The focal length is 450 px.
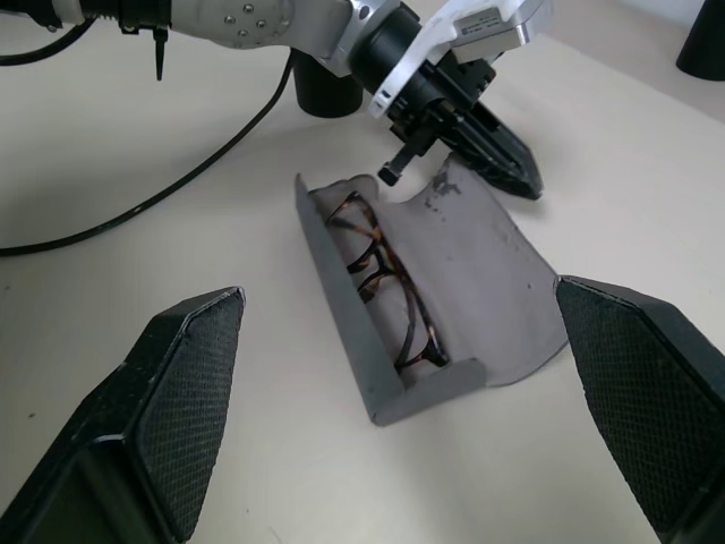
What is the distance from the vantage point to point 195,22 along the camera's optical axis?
24.7 centimetres

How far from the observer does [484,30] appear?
0.234 metres

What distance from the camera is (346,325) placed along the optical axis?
0.235 meters

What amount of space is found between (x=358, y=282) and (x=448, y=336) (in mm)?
60

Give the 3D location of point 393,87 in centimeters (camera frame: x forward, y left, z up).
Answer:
(25.8, -2.1, 10.6)

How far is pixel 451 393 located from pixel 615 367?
14.6 cm

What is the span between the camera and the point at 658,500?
0.067 metres

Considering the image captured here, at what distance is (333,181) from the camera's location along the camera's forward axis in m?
0.330

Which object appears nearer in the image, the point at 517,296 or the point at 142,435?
the point at 142,435

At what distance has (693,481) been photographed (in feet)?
0.198

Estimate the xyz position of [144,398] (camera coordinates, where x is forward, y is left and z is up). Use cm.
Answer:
(6.0, 2.9, -1.7)

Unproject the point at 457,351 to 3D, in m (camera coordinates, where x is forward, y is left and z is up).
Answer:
(0.233, -0.052, -0.042)

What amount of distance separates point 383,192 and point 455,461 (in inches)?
7.53

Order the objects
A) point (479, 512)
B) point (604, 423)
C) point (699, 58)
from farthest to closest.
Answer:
point (699, 58)
point (479, 512)
point (604, 423)

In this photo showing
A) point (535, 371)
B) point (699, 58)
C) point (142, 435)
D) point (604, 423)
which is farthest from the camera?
point (699, 58)

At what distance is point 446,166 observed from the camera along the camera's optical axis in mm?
305

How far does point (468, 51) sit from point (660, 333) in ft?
0.744

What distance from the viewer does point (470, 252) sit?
0.283 metres

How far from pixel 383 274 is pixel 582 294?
0.593 feet

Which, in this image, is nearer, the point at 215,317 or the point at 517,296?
the point at 215,317

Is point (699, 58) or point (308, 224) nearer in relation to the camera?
point (308, 224)

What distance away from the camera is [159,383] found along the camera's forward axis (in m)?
0.062

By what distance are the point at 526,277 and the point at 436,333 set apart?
0.226ft
